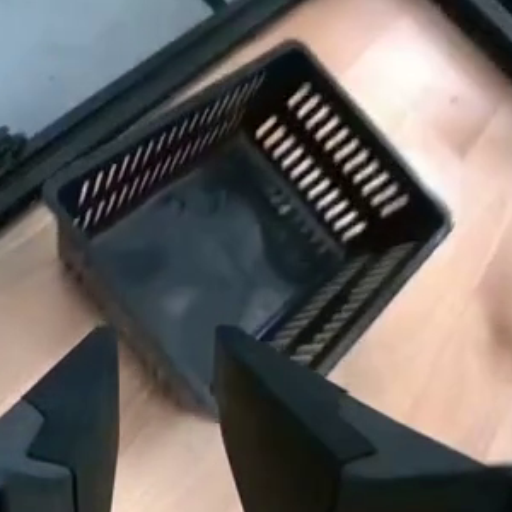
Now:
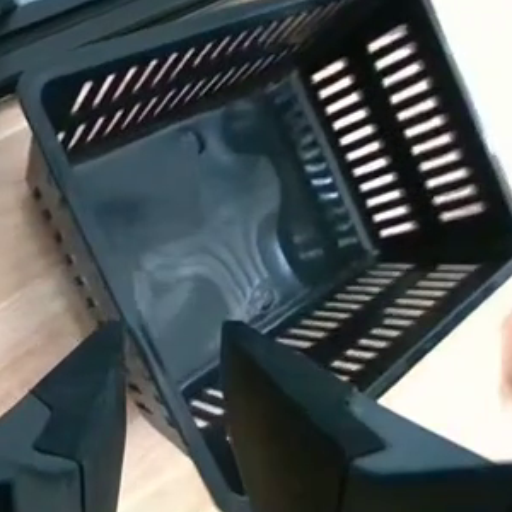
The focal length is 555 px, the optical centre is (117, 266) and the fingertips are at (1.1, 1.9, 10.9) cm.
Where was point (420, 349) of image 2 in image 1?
[374, 310]
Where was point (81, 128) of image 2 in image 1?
[89, 212]
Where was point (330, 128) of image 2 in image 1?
[280, 168]
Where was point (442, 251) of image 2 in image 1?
[391, 238]
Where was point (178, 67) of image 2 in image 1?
[146, 154]
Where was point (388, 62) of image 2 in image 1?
[305, 111]
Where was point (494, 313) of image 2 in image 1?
[463, 280]
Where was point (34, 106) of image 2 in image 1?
[55, 204]
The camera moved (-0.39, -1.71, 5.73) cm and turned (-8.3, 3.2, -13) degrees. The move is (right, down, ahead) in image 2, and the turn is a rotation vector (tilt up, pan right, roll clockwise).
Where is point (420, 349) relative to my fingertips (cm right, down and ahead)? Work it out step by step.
Same point in image 1: (374, 310)
Lens distortion: small
With the camera's turn undone = (374, 310) rotated by (8.3, -3.2, 13) degrees = (329, 282)
Shift in x = 329 - 420 = -91 px
Pixels from centre = 329 - 117 = 212 px
Depth = (focal length × move right - pixels from centre × move ahead) / shift = (555 × (-0.39) - 212 × 5.73) / (-91) = (-216.45 - 1214.76) / (-91) = -1431.21 / (-91) = 15.7 cm
Right of the camera = (x - centre x) × depth / focal length = (420 - 117) × 15.7 / 555 = 8.6 cm
Down from the camera = (y - centre y) × depth / focal length = (349 - 266) × 15.7 / 555 = 2.3 cm
Offset = (right, down, depth) - fingertips = (8.6, 2.3, 15.7) - (1.1, 1.9, 10.9) = (7.5, 0.4, 4.8) cm
Between the fingers? no
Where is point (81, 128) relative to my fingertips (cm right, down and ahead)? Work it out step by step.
Same point in image 1: (89, 212)
Lens distortion: small
With the camera's turn undone = (89, 212) rotated by (8.3, -3.2, 13) degrees = (79, 121)
Shift in y = 121 - 128 = -7 px, too small to triangulate
Depth ≈ 15.6 cm
Right of the camera = (x - centre x) × depth / focal length = (81 - 117) × 15.6 / 555 = -1.0 cm
Down from the camera = (y - centre y) × depth / focal length = (128 - 266) × 15.6 / 555 = -3.9 cm
Offset = (right, down, depth) - fingertips = (-1.0, -3.9, 15.6) - (1.1, 1.9, 10.9) = (-2.1, -5.8, 4.7) cm
Between the fingers? no
